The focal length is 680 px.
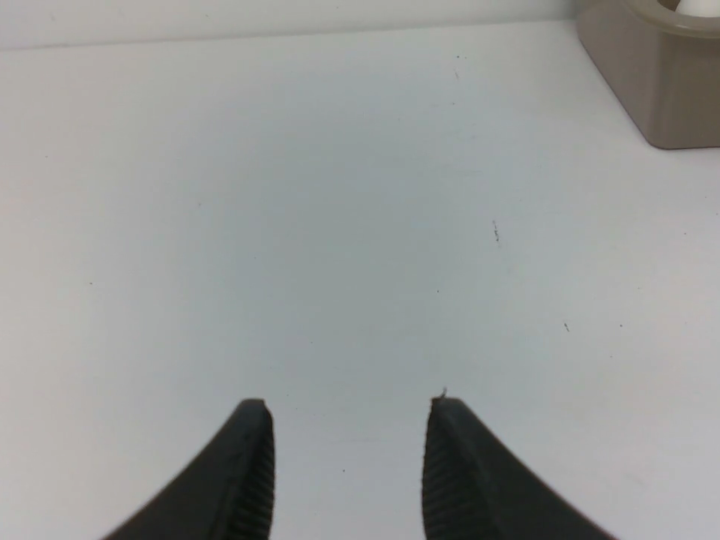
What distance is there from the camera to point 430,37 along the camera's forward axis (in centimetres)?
53.6

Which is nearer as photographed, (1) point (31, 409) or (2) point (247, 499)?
(2) point (247, 499)

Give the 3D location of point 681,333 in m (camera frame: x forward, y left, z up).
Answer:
(0.307, -0.142, -0.028)

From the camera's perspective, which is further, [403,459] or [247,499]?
[403,459]

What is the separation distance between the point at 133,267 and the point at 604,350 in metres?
0.230

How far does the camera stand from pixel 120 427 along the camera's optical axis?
27.2cm

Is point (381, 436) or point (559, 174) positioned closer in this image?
point (381, 436)

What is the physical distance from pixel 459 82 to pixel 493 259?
0.187 meters

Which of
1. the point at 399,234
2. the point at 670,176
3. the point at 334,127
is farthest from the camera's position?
the point at 334,127

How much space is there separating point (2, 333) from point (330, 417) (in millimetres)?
161

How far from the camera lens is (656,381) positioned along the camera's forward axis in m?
0.288

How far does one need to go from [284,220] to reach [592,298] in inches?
6.43

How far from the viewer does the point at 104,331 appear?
1.021 feet

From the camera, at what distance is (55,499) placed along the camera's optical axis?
249 mm

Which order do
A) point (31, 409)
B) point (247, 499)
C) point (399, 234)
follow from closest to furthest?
point (247, 499), point (31, 409), point (399, 234)

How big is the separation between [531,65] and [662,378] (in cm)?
28.3

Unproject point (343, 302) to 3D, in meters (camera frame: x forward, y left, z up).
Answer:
(0.323, 0.008, -0.016)

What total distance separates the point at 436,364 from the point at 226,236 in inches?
5.38

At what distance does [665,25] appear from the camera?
32.9 centimetres

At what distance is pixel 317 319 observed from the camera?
0.315 meters

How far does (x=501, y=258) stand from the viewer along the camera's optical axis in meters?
0.344

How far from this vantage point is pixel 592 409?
0.277 metres

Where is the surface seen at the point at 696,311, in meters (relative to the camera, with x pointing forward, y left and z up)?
(0.316, -0.153, -0.019)
